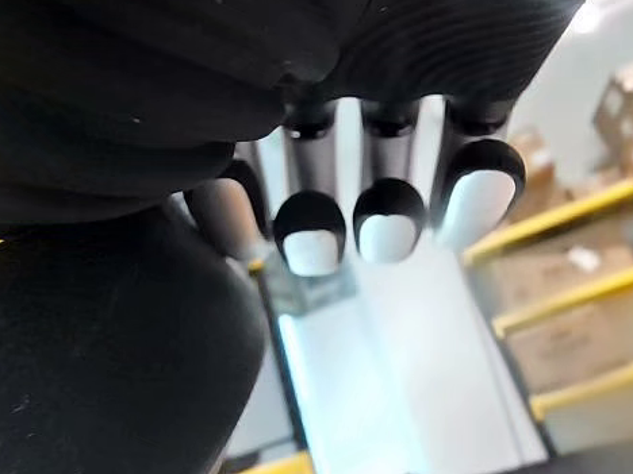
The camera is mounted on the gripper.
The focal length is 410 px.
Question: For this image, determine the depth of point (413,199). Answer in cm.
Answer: About 10.4cm.

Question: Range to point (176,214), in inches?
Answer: 3.6in or so.

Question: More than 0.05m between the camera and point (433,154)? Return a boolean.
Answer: true

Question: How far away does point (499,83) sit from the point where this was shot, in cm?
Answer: Looks like 7.0cm.

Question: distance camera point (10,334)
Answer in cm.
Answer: Roughly 6.0cm from the viewpoint.

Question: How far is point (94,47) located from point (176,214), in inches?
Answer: It's about 1.9in.

